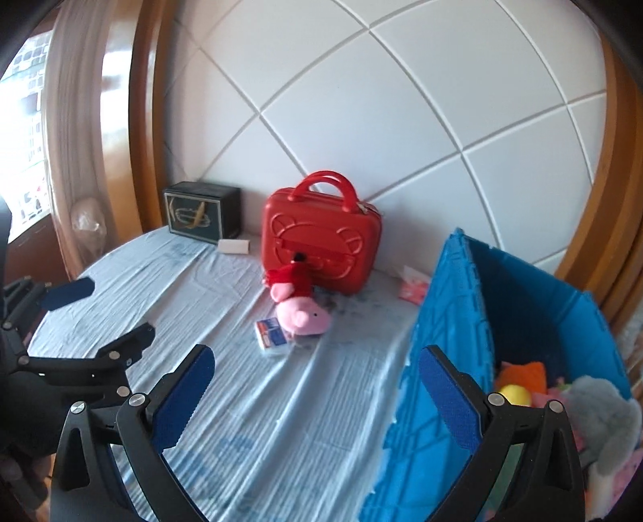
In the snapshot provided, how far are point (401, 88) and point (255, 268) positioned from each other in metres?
0.648

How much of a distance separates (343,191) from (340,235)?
3.99 inches

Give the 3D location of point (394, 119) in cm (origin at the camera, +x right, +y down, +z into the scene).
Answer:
(20.4, -39.8, 53.3)

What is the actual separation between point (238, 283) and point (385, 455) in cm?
53.5

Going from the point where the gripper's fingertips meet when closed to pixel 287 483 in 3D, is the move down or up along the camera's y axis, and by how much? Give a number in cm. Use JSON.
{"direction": "down", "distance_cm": 28.7}

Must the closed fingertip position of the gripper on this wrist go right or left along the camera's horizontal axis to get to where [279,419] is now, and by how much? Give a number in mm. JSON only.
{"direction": "left", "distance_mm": 64}

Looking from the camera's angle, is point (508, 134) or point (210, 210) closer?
point (508, 134)

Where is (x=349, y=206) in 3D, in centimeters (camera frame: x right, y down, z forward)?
(7.5, -15.0, 54.7)

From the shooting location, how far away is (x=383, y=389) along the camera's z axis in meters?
0.437

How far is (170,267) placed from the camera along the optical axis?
65.4 centimetres

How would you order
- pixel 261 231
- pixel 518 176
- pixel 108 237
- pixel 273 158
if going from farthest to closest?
1. pixel 108 237
2. pixel 261 231
3. pixel 273 158
4. pixel 518 176

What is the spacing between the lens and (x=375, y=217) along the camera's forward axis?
0.546 m

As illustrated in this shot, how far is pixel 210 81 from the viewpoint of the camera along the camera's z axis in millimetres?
589

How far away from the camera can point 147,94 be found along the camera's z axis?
0.558 meters

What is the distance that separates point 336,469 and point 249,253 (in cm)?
64.0

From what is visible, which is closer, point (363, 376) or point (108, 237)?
point (363, 376)

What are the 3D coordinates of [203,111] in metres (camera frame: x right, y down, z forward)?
(-0.391, -0.558, 0.658)

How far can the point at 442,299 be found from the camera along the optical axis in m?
0.356

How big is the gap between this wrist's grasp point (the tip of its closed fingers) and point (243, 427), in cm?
33.5

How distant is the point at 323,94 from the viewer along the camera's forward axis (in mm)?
549

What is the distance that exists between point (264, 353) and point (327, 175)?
425 millimetres

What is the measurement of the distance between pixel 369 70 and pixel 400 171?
0.299 meters

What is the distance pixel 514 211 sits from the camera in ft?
1.745

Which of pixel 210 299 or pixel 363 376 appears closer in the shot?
pixel 363 376

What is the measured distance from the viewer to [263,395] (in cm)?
40.3

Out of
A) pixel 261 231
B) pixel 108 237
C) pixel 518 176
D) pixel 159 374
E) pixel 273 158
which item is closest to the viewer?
pixel 159 374

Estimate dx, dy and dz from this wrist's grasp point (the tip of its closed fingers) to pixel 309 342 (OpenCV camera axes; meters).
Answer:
(-0.015, 0.113, 0.389)
